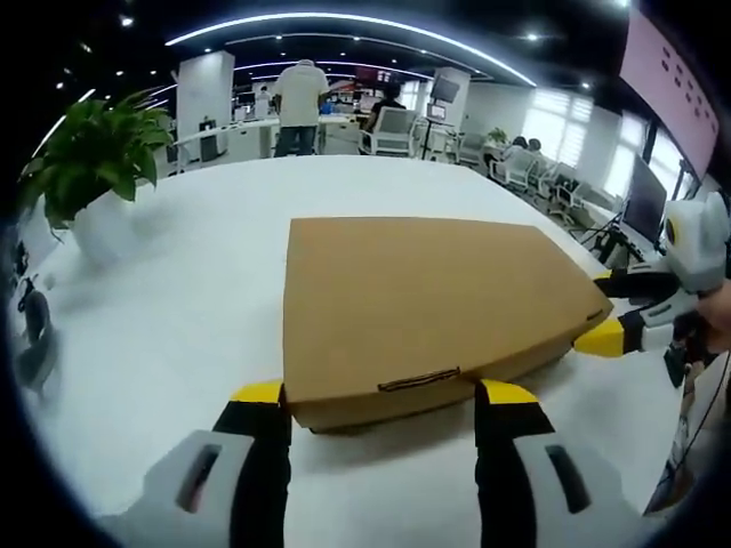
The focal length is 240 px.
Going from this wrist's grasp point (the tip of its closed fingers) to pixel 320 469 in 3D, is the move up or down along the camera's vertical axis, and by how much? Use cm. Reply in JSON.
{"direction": "down", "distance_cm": 8.4}

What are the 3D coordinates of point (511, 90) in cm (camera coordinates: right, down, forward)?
(305.4, -432.3, 365.4)

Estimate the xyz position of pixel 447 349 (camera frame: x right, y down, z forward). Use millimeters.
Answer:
(34, 36, 113)

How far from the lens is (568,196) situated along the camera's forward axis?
9.329 ft

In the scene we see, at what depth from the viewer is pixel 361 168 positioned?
67.6cm

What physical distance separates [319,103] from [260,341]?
2558 millimetres

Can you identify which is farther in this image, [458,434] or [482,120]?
[482,120]

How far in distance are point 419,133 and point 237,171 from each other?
12.568ft

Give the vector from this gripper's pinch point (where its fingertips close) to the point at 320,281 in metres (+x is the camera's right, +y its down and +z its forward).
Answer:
(-0.031, -0.048, 0.012)

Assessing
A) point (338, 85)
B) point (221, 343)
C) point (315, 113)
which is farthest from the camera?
point (338, 85)

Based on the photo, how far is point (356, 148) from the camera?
267.4 centimetres

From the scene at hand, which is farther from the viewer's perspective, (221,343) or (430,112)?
(430,112)

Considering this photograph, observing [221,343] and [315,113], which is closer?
[221,343]

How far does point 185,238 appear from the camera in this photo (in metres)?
0.31

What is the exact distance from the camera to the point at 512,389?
9.2cm

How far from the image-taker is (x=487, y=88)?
4.22 m

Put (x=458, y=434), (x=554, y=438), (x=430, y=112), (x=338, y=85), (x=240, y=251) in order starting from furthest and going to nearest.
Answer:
1. (x=338, y=85)
2. (x=430, y=112)
3. (x=240, y=251)
4. (x=458, y=434)
5. (x=554, y=438)

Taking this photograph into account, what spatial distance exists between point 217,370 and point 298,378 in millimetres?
140

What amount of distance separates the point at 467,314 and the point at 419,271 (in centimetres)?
4.3

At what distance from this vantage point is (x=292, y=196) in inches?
17.88

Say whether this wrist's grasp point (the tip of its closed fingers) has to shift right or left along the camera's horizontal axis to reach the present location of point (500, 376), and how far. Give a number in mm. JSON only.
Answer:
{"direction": "right", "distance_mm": 78}

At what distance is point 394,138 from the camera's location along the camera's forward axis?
231.3 cm

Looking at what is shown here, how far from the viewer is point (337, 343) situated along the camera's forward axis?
10.8cm

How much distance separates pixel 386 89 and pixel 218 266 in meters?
3.05

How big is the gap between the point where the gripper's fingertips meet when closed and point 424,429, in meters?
0.09

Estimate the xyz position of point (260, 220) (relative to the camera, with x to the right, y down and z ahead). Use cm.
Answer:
(-20.1, -9.7, 36.8)

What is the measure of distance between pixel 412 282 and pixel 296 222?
0.11m
